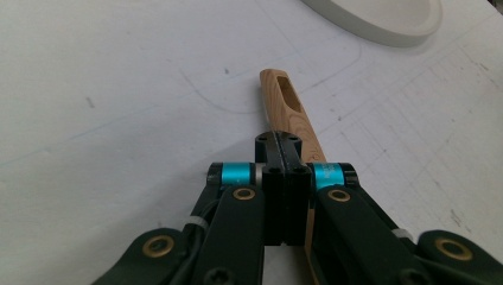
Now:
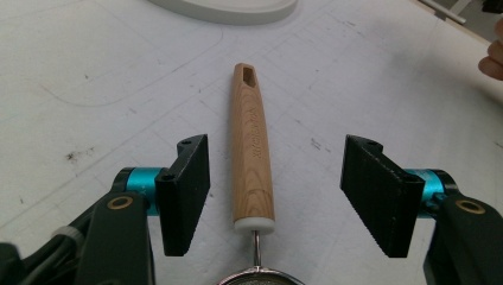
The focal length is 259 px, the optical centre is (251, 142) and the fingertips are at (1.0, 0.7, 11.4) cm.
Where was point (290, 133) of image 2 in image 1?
[430, 197]
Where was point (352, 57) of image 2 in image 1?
[488, 111]
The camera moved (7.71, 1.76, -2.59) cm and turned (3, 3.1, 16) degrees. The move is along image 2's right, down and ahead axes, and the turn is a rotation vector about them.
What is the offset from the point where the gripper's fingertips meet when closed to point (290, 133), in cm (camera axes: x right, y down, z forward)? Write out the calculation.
Match in image 1: (430, 197)
Lens distortion: small
Corrected for the turn = (430, 197) rotated by (-3, -3.1, -16) degrees = (421, 161)
Parallax in x = 421 − 290 = 131 px
Pixels from centre = 421 − 251 = 170 px
Depth = (focal length × move right − pixels from centre × move ahead) ÷ parallax = (259 × 7.71 − 170 × (-2.59)) ÷ 131 = (1996.89 − (-440.3)) ÷ 131 = 2437.19 ÷ 131 = 18.6 cm
Right of the camera = (x − centre x) × depth ÷ focal length = (290 − 251) × 18.6 ÷ 259 = 2.8 cm
Down from the camera = (y − centre y) × depth ÷ focal length = (133 − 142) × 18.6 ÷ 259 = -0.6 cm
From the fingertips = (right, down, depth) − fingertips = (2.8, -0.6, 18.6) − (1.0, 0.7, 11.4) = (1.8, -1.3, 7.2) cm
Would the fingertips close on that exact spot? no
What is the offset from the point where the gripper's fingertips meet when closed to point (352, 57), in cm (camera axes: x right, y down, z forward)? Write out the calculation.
Match in image 1: (488, 111)
Lens distortion: small
Corrected for the turn = (488, 111) rotated by (-3, -3.1, -16) degrees = (447, 67)
Parallax in x = 447 − 352 = 95 px
Pixels from centre = 447 − 251 = 196 px
Depth = (focal length × move right − pixels from centre × move ahead) ÷ parallax = (259 × 7.71 − 196 × (-2.59)) ÷ 95 = (1996.89 − (-507.64)) ÷ 95 = 2504.53 ÷ 95 = 26.4 cm
Right of the camera = (x − centre x) × depth ÷ focal length = (352 − 251) × 26.4 ÷ 259 = 10.3 cm
Down from the camera = (y − centre y) × depth ÷ focal length = (57 − 142) × 26.4 ÷ 259 = -8.7 cm
From the fingertips = (right, down, depth) − fingertips = (10.3, -8.7, 26.4) − (1.0, 0.7, 11.4) = (9.3, -9.4, 15.0) cm
Would the fingertips close on that exact spot? no
